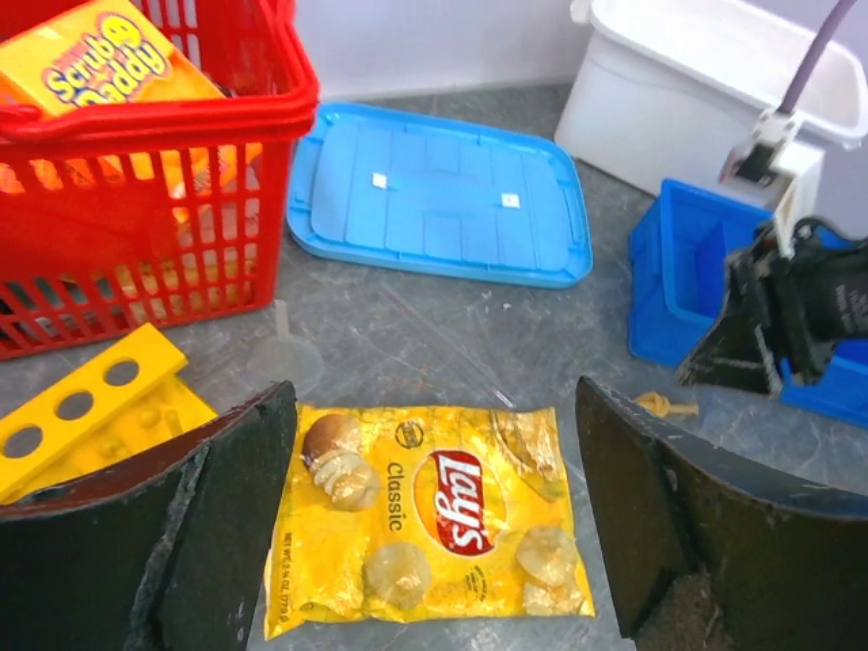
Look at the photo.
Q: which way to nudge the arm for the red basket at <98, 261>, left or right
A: Left
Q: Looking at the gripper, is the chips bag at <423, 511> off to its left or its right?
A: Left
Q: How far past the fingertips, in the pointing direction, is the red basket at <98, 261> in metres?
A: Roughly 0.18m
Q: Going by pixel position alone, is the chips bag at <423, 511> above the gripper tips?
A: No
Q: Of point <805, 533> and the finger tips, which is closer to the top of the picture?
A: The finger tips
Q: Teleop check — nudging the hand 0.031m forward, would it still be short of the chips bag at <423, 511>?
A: Yes
